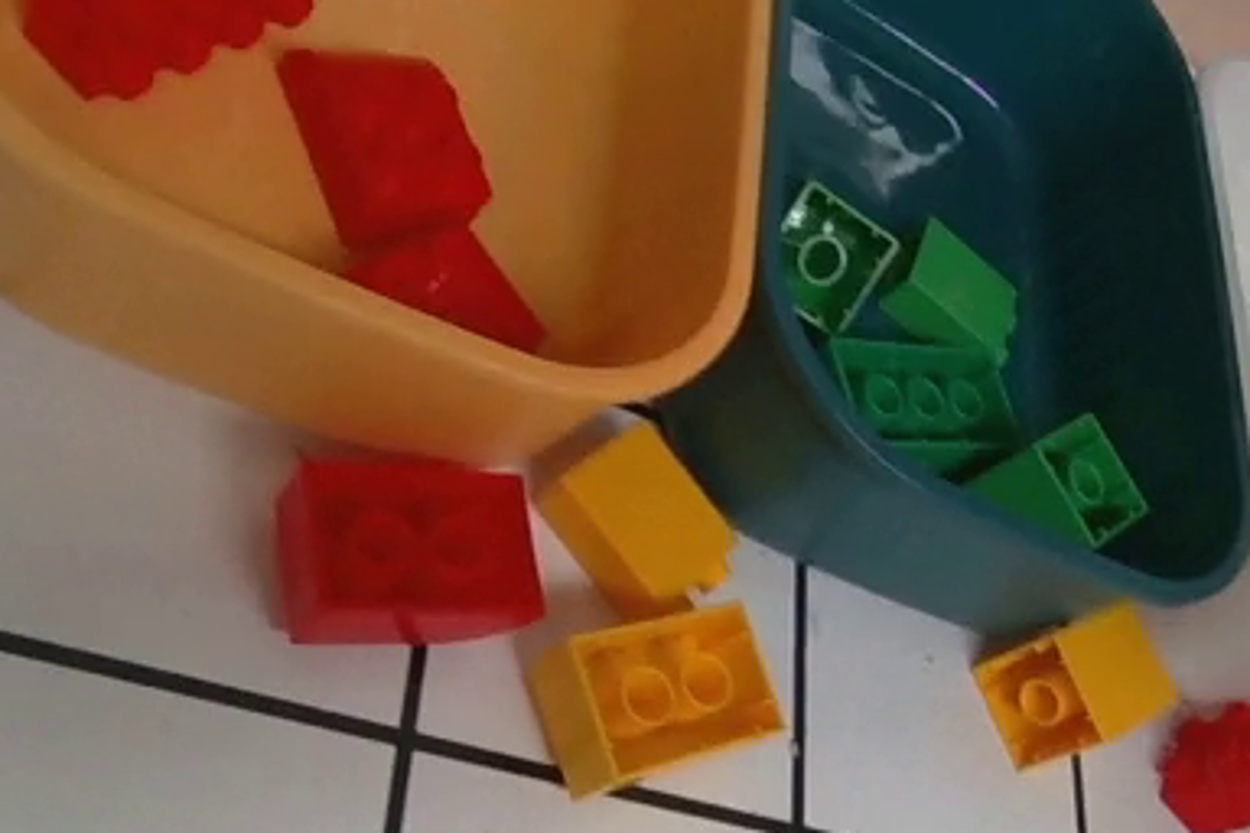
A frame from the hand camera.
> Which thirds line could the dark teal tray at (981, 76) reach without crossing the centre of the frame: right or left?
1. left 2. right
2
> Is the left half of the image free of the red cube lego at (382, 122)?
1. yes 2. no
2
